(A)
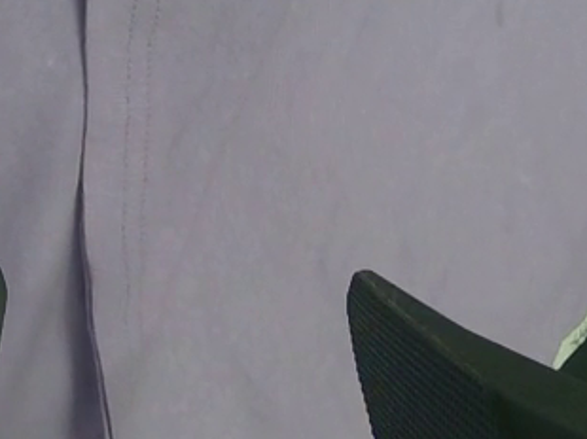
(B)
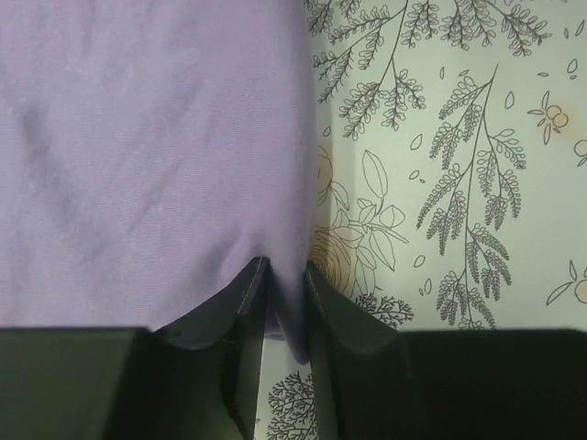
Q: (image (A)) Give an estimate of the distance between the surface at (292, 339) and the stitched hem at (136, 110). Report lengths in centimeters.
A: 11.6 cm
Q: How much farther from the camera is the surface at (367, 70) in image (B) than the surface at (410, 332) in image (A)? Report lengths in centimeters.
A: 3.8 cm
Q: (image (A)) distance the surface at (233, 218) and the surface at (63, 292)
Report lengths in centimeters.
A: 6.5 cm
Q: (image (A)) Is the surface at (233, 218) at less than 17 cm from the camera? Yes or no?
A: no
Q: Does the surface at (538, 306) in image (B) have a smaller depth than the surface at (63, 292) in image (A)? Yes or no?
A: yes
